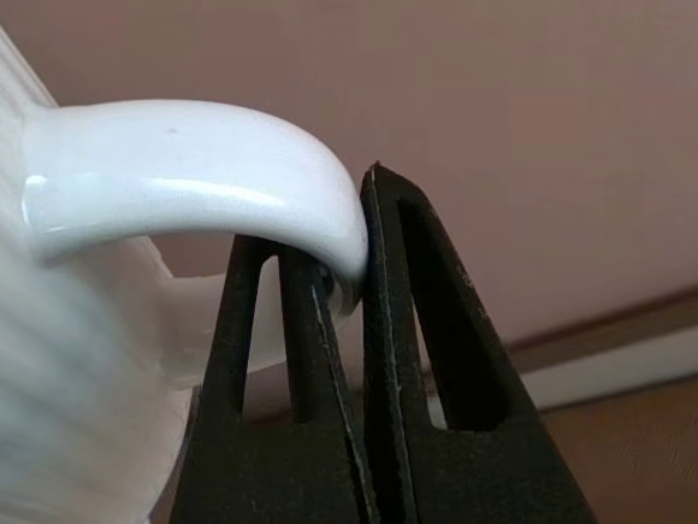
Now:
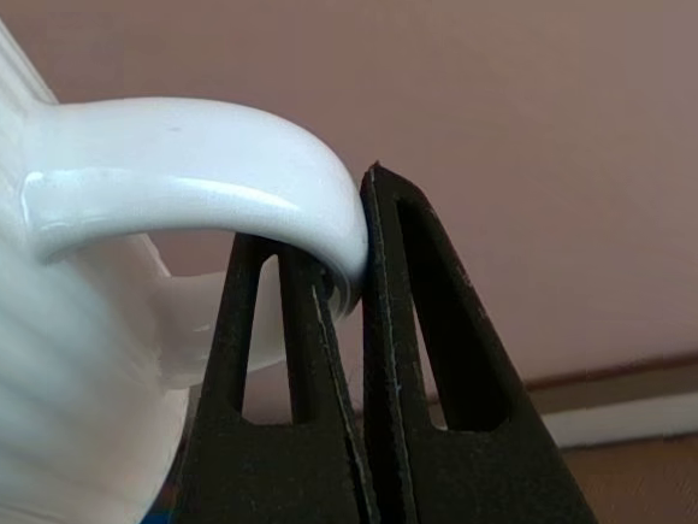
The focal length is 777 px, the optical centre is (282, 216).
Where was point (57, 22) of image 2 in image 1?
out of view
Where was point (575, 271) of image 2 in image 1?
[634, 170]
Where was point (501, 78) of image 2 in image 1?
out of view
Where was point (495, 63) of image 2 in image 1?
out of view
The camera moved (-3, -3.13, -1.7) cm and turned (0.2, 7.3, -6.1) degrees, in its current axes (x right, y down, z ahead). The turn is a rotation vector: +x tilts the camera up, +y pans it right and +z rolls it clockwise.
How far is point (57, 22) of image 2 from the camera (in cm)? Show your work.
Match in image 1: out of view, so can't triangulate
Depth ≈ 29.2 cm
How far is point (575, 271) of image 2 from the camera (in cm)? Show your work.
Match in image 1: (634, 170)
Lens distortion: small
Corrected for the turn = (634, 170) rotated by (-0.2, -7.3, 6.1) degrees = (523, 206)
Parallax in y = 206 - 271 = -65 px
Pixels from centre = 206 - 216 = -10 px
Depth = (focal length · move down - pixels from centre · move ahead) / parallax = (777 · (-3.13) - (-10) · (-1.7)) / (-65) = (-2432.01 - 17) / (-65) = -2449.01 / (-65) = 37.7 cm
